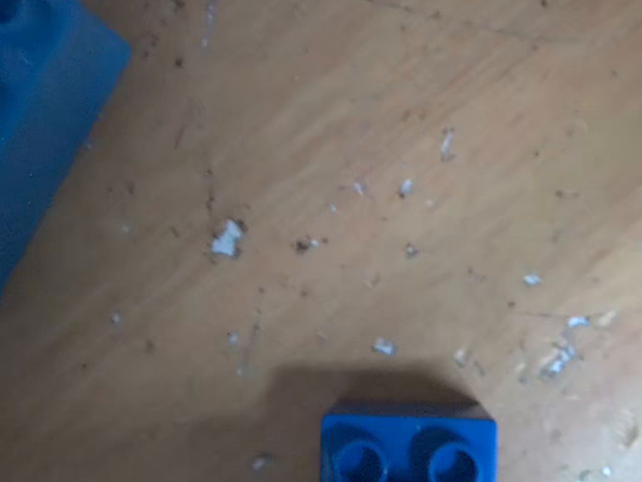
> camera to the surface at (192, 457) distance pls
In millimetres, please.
Roughly 117 mm
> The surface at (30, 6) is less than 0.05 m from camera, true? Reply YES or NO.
NO
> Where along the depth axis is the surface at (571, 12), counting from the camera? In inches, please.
Roughly 4.4 in
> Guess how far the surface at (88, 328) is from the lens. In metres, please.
Roughly 0.122 m
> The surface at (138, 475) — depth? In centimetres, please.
Roughly 11.8 cm
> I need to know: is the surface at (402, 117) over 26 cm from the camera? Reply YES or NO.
NO
